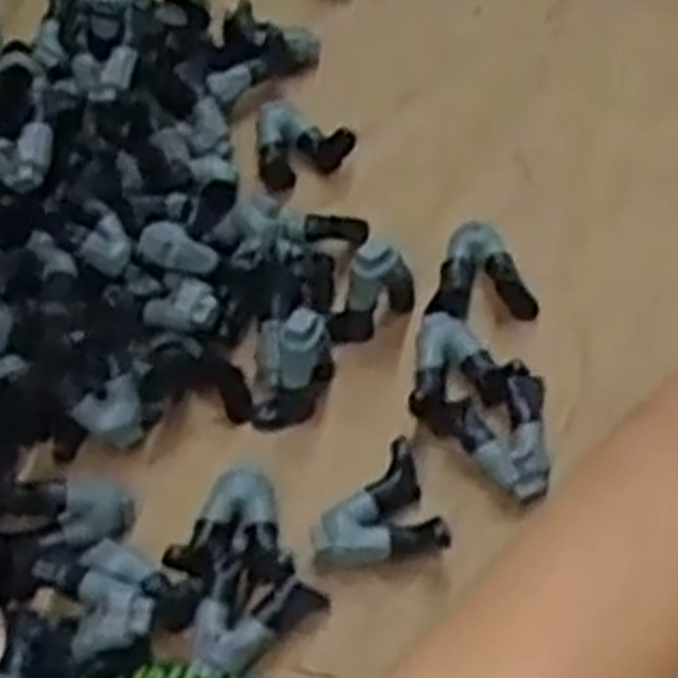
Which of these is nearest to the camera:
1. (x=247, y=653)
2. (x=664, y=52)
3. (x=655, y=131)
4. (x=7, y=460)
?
(x=247, y=653)

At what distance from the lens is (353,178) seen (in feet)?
1.540

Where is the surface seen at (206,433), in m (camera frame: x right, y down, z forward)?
(-0.043, 0.031, 0.408)

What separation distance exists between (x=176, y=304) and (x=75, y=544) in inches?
3.23

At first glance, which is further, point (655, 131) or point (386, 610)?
point (655, 131)

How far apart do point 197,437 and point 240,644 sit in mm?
84

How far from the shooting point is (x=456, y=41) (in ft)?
1.662

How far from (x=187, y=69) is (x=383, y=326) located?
135mm

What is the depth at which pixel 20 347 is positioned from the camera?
0.411 metres

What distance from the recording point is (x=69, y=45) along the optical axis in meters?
0.472

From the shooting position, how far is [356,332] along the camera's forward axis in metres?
0.422

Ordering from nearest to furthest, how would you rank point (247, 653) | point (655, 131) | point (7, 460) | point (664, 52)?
point (247, 653)
point (7, 460)
point (655, 131)
point (664, 52)

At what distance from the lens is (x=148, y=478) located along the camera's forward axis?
40.3 centimetres

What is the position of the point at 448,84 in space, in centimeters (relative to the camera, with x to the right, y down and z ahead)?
(4.4, -10.3, 49.8)

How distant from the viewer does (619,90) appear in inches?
19.07

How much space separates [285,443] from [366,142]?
0.482ft

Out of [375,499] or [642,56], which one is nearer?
[375,499]

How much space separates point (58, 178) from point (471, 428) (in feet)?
0.561

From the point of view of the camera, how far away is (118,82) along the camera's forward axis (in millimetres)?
450

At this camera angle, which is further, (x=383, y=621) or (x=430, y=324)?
(x=430, y=324)

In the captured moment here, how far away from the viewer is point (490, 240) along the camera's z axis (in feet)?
1.386

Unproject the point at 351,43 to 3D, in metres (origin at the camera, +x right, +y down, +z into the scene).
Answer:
(0.005, -0.122, 0.513)
